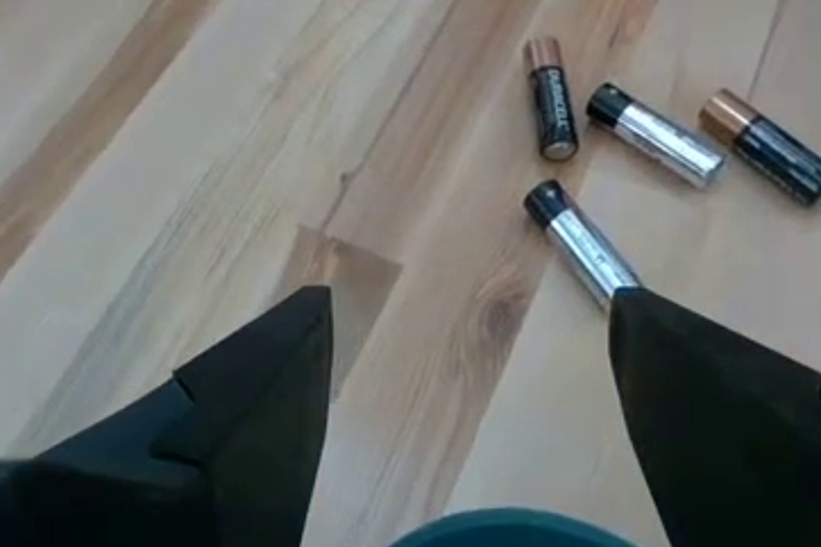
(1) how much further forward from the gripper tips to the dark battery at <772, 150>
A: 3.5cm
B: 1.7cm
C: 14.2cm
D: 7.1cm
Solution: C
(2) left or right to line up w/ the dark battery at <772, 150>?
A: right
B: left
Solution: A
